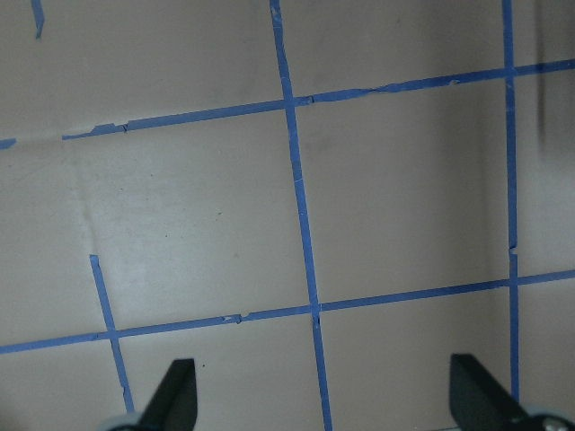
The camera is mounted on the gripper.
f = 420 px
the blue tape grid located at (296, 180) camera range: 468 mm
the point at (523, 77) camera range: 446 mm
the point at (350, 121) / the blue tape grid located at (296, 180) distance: 86 mm
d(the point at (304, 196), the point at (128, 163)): 198 mm
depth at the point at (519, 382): 527 mm
